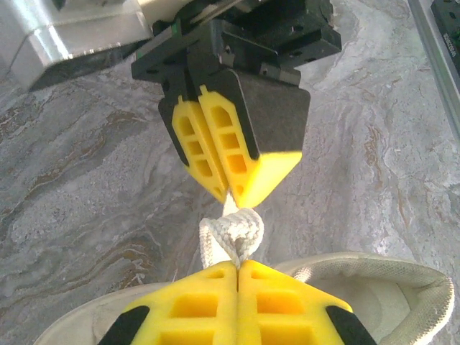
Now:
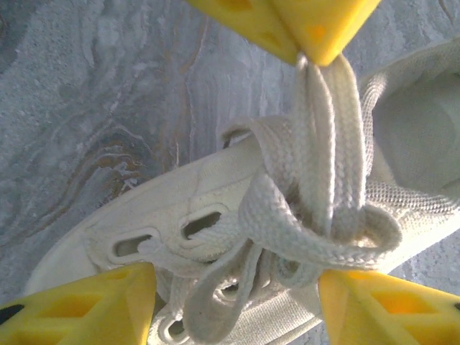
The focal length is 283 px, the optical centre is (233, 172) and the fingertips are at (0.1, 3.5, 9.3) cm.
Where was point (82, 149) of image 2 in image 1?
[116, 240]
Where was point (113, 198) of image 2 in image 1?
[123, 286]
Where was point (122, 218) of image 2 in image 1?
[125, 306]
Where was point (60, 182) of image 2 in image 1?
[92, 259]
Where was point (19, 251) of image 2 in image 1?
[40, 304]
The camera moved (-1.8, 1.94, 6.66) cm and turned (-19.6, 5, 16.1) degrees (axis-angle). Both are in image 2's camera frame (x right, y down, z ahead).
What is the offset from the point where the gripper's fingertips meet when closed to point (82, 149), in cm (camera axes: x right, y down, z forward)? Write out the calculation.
Same point in image 1: (116, 240)
Lens distortion: small
Without the rotation = (116, 240) rotated by (19.6, -5, -16.1) degrees = (102, 177)
Shift in y = 177 - 149 = 28 px
Pixels from centre = 177 - 172 = 5 px
Depth = (focal length * move down - pixels from centre * move ahead) / shift = (283 * 1.94 - 5 * 6.66) / 28 = (549.02 - 33.3) / 28 = 515.72 / 28 = 18.4 cm
Right of the camera = (x - centre x) * depth / focal length = (82 - 233) * 18.4 / 283 = -9.8 cm
Down from the camera = (y - centre y) * depth / focal length = (149 - 172) * 18.4 / 283 = -1.5 cm
From the fingertips = (right, down, depth) - fingertips = (-9.8, -1.5, 18.4) - (0.1, 3.5, 9.3) = (-9.9, -5.0, 9.1) cm
Between the fingers? no
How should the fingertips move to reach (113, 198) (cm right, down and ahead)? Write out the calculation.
Same point in image 1: (123, 286)
Lens distortion: small
Without the rotation = (123, 286) rotated by (19.6, -5, -16.1) degrees = (126, 214)
Shift in y = 214 - 198 = 16 px
Pixels from centre = 214 - 172 = 42 px
Depth = (focal length * move down - pixels from centre * move ahead) / shift = (283 * 1.94 - 42 * 6.66) / 16 = (549.02 - 279.72) / 16 = 269.3 / 16 = 16.8 cm
Right of the camera = (x - centre x) * depth / focal length = (113 - 233) * 16.8 / 283 = -7.1 cm
Down from the camera = (y - centre y) * depth / focal length = (198 - 172) * 16.8 / 283 = 1.5 cm
From the fingertips = (right, down, depth) - fingertips = (-7.1, 1.5, 16.8) - (0.1, 3.5, 9.3) = (-7.2, -2.0, 7.5) cm
Between the fingers? no
